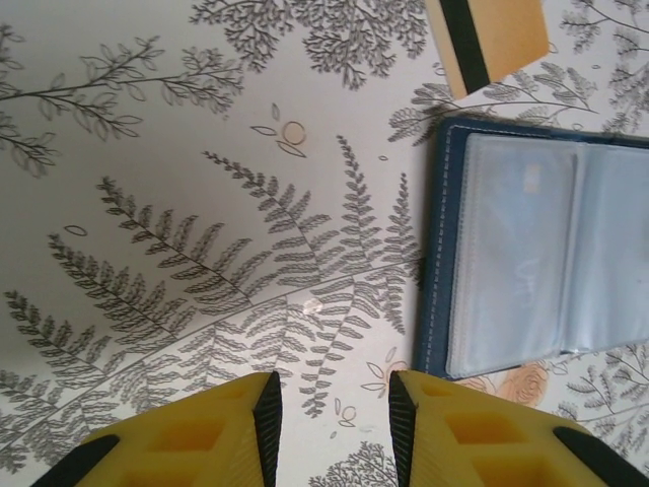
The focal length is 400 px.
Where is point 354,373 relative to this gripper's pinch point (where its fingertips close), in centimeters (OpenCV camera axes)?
(0.8, 1.5, 5.5)

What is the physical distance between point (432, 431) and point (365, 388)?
93mm

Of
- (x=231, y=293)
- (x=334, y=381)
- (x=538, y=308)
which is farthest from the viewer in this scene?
(x=538, y=308)

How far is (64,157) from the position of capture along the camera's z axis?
0.102 metres

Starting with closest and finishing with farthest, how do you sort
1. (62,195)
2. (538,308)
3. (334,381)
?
(62,195) → (334,381) → (538,308)

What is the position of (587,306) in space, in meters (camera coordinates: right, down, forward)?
(0.120, 0.029, 0.180)

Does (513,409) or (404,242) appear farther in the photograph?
(404,242)

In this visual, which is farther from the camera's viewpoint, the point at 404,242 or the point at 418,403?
the point at 404,242

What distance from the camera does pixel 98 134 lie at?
0.104 m

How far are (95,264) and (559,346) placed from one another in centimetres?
18.6

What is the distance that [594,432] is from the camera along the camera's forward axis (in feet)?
0.723

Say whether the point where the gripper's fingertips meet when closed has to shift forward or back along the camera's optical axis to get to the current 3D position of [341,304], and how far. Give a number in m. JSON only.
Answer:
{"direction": "forward", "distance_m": 0.048}

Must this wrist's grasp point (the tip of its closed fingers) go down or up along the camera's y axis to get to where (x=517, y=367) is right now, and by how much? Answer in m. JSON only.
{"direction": "down", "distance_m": 0.024}

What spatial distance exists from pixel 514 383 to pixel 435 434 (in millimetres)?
149

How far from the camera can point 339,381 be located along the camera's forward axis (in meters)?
0.147

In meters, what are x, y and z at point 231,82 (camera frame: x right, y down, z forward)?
(-0.028, -0.047, 0.116)

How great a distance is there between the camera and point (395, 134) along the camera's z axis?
0.140 meters

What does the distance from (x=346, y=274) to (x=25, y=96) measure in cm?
10.4

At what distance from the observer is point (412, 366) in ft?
0.524

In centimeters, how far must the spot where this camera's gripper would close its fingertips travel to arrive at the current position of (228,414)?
3.1

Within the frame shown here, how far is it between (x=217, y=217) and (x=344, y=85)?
5.9cm

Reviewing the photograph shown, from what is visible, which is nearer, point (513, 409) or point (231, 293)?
point (513, 409)

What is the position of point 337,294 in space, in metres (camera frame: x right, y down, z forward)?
(0.003, 0.018, 0.141)

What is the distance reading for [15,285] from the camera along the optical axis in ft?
0.336

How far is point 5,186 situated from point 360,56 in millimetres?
108

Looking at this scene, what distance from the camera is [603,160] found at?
17.3 cm

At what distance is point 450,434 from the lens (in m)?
0.062
